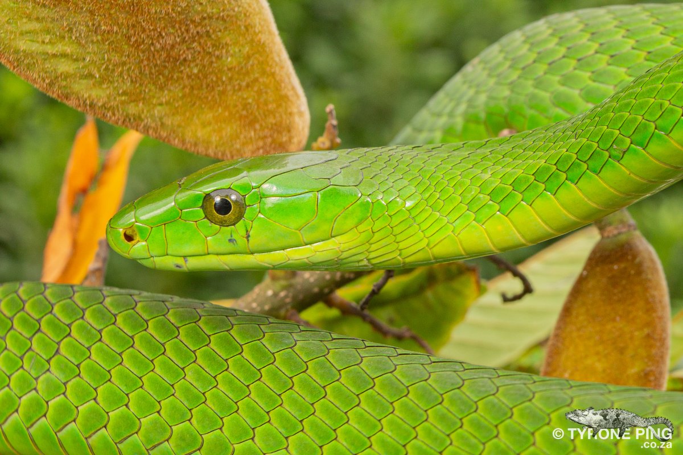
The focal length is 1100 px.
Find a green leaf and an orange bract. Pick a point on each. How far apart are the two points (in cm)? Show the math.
Green leaf: pixel (406, 305), depth ≈ 19.5 cm
Orange bract: pixel (93, 207), depth ≈ 17.9 cm
Offset in the image plane ≈ 5.5 cm
Depth offset = 19.5 − 17.9 = 1.6 cm
Total distance = √(offset in the image plane² + depth offset²) = √(5.5² + 1.6²) = 5.7 cm
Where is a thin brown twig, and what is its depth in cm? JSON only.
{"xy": [292, 290], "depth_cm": 17.7}
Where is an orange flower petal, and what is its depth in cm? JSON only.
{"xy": [69, 198], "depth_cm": 17.8}
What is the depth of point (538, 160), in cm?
16.1
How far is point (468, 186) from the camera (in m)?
0.166
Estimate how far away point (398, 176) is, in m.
0.170
